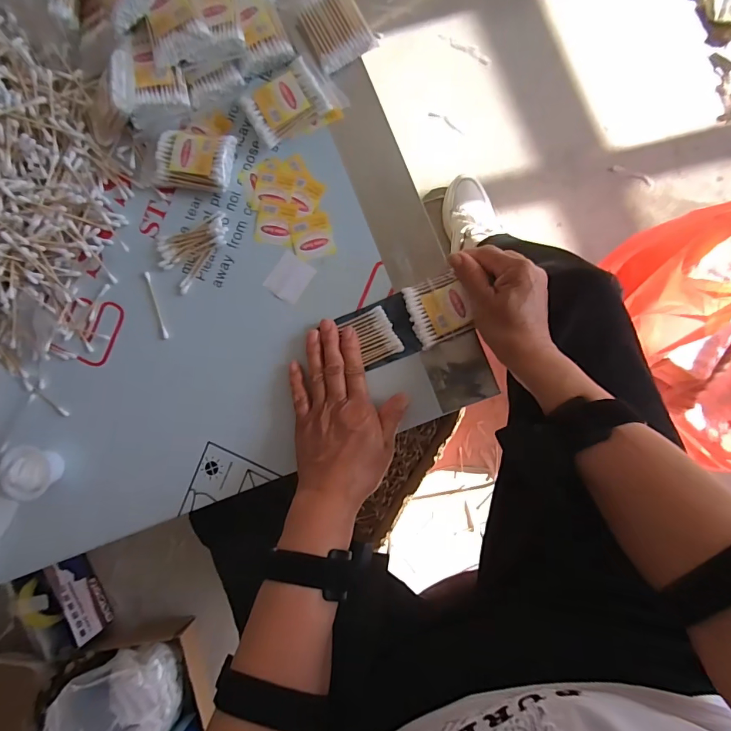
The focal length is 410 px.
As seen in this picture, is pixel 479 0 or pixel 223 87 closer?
pixel 223 87

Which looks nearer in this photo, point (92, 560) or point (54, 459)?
point (54, 459)

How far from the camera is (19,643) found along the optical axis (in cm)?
90.7

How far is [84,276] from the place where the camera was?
432 mm

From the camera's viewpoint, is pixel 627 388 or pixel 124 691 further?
pixel 124 691

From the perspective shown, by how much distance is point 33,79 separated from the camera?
1.281 ft

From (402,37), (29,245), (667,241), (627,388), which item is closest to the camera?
(627,388)

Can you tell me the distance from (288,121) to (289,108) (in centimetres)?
1.2

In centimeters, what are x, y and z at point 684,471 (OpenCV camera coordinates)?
(19.7, 6.5, 25.5)

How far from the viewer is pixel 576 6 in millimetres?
830

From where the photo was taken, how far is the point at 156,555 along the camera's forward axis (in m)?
0.892

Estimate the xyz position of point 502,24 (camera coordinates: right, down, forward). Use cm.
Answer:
(28.9, -72.1, 87.4)

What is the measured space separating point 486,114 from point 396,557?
916mm

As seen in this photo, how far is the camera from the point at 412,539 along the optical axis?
835 mm

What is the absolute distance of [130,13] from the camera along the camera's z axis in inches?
14.60

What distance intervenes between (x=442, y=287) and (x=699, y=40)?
90.2 cm

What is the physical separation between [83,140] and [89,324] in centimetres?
18.2

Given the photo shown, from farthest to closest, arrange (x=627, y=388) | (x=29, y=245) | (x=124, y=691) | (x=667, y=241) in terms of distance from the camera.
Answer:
(x=124, y=691) → (x=667, y=241) → (x=29, y=245) → (x=627, y=388)

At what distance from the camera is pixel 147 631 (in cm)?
86.3

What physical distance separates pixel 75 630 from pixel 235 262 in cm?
86.8

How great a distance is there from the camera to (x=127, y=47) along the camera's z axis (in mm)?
379

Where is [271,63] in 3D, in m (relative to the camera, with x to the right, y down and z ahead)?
(-0.093, -0.297, 0.406)

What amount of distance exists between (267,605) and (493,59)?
3.500ft
